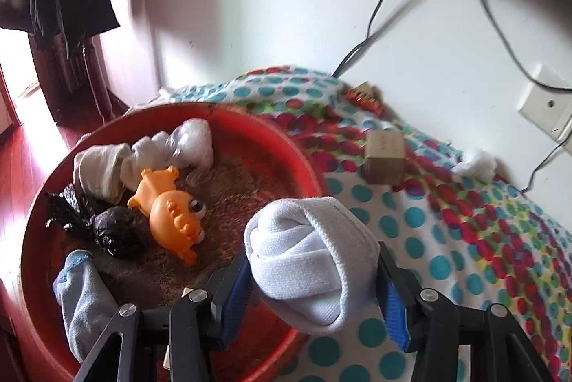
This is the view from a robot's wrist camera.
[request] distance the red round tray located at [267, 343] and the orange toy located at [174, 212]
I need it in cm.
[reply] 11.8 cm.
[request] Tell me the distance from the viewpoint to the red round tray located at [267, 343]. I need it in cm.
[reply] 15.6 cm.
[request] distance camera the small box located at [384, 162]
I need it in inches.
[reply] 10.0 in.
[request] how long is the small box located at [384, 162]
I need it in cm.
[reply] 6.0 cm.
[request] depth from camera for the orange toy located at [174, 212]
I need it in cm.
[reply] 16.3 cm.
